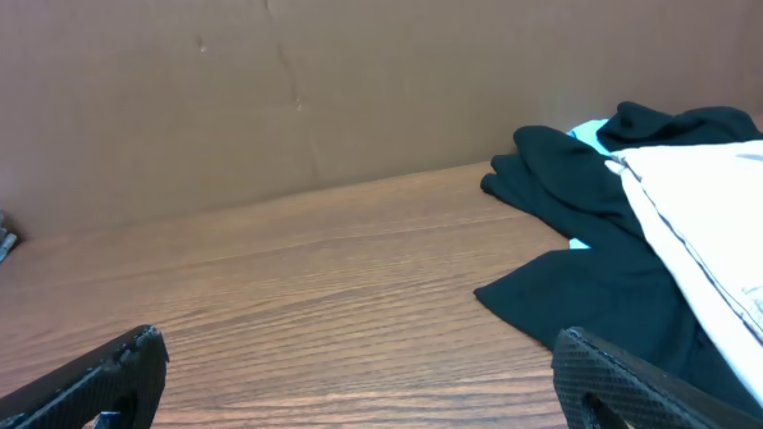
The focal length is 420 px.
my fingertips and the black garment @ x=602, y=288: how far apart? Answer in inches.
11.8

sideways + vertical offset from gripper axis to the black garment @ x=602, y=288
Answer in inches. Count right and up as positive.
(7.5, -5.1)

